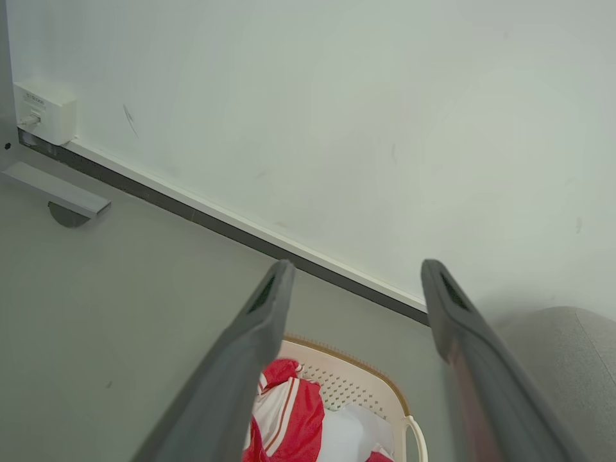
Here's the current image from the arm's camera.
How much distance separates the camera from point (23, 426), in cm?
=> about 40.7 cm
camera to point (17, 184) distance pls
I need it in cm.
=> about 59.0 cm
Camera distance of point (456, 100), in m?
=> about 0.510 m
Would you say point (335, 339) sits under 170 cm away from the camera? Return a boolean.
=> true
